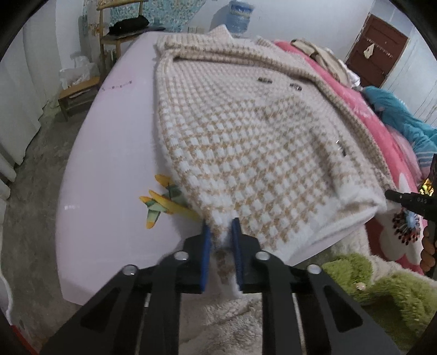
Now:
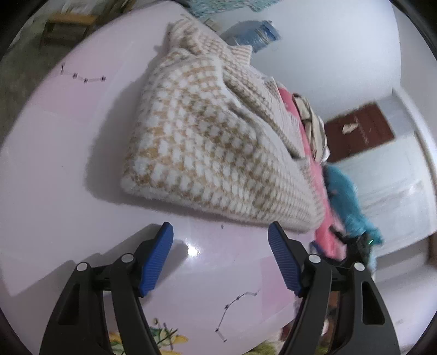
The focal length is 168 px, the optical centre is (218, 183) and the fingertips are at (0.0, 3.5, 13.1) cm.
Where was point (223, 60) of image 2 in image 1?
[202, 42]
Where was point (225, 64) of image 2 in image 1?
[205, 43]
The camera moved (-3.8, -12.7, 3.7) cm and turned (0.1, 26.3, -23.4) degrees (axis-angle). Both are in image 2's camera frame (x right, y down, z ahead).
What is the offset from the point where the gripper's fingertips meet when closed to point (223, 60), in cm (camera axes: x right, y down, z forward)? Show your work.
In image 1: (202, 42)
Lens distortion: too large to triangulate
Depth by eye ≈ 23.0 cm
Right of the camera ≈ 0.8 cm
Down from the camera ≈ -21.0 cm
Offset = (right, down, depth) − fingertips = (0.8, -21.0, 23.0) − (0.0, 3.5, 13.1) = (0.8, -24.5, 9.9) cm
Between the fingers? no
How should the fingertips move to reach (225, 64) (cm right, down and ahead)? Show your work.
In image 1: (205, 43)
Lens distortion: too large to triangulate
Depth by eye ≈ 23.1 cm
Right of the camera ≈ 1.2 cm
Down from the camera ≈ -20.1 cm
Offset = (right, down, depth) − fingertips = (1.2, -20.1, 23.1) − (0.0, 3.5, 13.1) = (1.2, -23.6, 10.0) cm
Between the fingers? no
